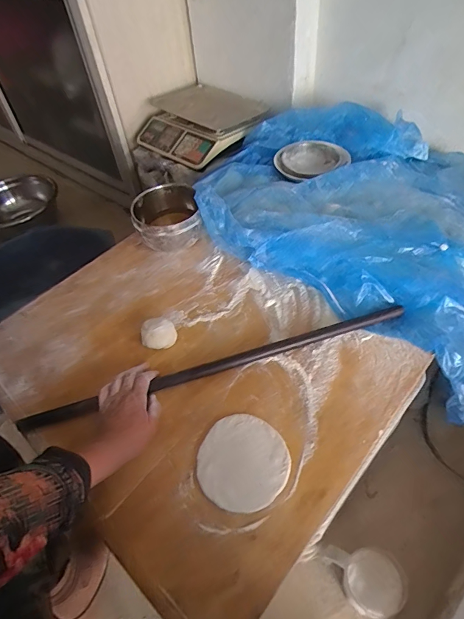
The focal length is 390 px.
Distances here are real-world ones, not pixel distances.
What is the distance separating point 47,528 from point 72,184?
1830 millimetres

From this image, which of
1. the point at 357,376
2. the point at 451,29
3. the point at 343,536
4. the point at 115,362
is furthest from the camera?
the point at 451,29

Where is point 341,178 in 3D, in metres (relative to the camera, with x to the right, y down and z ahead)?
(0.262, -0.313, 0.919)

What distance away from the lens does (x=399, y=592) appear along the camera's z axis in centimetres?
63.8

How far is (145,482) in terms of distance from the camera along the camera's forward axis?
1.841 ft

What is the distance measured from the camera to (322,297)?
2.428 feet

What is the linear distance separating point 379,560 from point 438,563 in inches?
5.47

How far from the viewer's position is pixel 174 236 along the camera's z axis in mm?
813

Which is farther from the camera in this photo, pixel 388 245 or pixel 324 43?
pixel 324 43

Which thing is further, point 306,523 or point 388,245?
point 388,245

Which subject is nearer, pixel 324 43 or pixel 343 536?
pixel 343 536

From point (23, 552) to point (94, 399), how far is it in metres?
0.259

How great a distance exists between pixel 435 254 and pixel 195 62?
3.426ft

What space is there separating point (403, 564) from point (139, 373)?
614mm

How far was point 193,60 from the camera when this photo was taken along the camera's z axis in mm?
1296

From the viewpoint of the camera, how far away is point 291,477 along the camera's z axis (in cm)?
54.0

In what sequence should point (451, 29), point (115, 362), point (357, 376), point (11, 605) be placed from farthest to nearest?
1. point (451, 29)
2. point (115, 362)
3. point (357, 376)
4. point (11, 605)

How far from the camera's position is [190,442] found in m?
0.588

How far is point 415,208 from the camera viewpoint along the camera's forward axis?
832mm

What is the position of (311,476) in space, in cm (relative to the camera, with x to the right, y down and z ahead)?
(11.1, 23.4, 54.0)

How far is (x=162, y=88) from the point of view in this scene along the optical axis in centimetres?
133.5

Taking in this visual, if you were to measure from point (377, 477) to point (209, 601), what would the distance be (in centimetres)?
47.5

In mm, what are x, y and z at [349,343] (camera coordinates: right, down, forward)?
(205, 60, 671)
